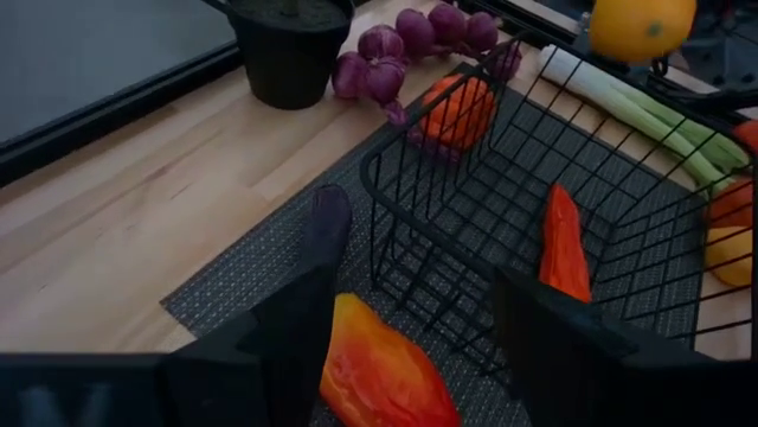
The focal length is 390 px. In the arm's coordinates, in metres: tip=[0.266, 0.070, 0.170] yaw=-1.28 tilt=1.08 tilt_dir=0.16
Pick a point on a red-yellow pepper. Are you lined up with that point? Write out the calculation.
Red-yellow pepper: pixel (383, 389)
Going straight down, the gripper lands at: (346, 406)
Error right in the picture ~ 0.018 m
Error up in the picture ~ 0.007 m
Picture right, in the arm's axes = (cos(yaw), sin(yaw)) = (cos(-1.28), sin(-1.28)) = (0.287, -0.958)
Picture up, in the arm's axes = (-sin(yaw), cos(yaw)) = (0.958, 0.287)
Move = error right * picture right + error up * picture up = 0.018 * (0.287, -0.958) + 0.007 * (0.958, 0.287) = (0.012, -0.015) m
Goal = tip + move = (0.266, 0.070) + (0.012, -0.015) = (0.278, 0.055) m
Length of the move = sqrt(0.012**2 + (-0.015)**2) = 0.019 m
Lined up (within 0.02 m)? 0.019 < 0.02, so yes
